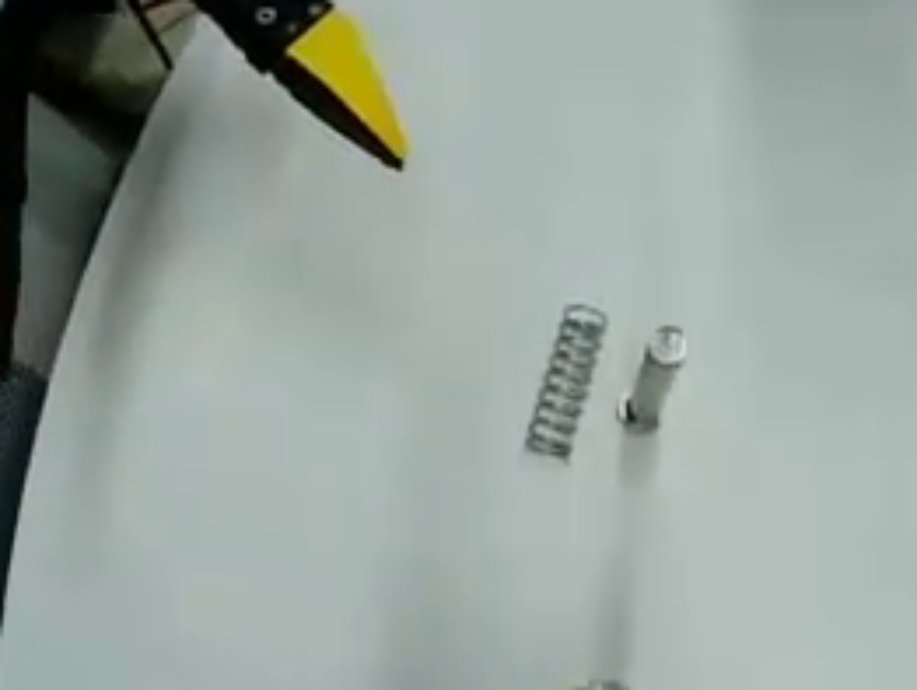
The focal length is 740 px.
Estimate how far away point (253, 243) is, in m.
0.272
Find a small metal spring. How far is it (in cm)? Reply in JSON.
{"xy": [575, 348], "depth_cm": 25.6}
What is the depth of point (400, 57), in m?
0.307
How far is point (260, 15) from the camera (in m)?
0.172
